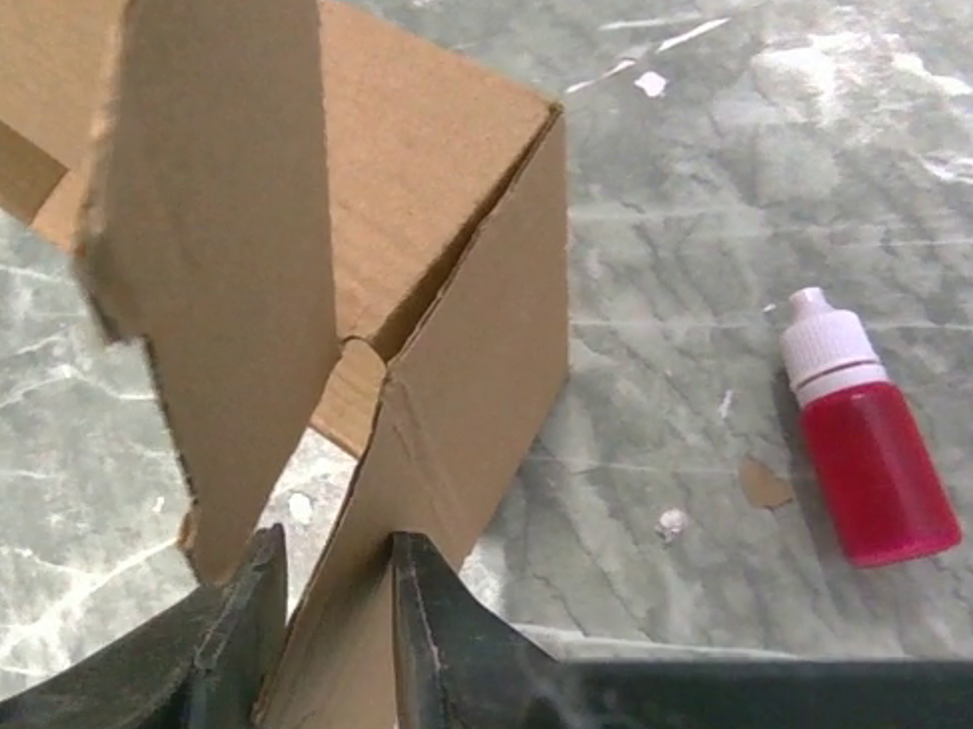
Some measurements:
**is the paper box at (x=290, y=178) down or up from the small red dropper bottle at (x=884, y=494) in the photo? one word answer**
up

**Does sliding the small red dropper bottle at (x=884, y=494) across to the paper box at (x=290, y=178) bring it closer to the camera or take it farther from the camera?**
closer

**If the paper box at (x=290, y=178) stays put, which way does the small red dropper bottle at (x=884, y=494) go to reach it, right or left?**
left

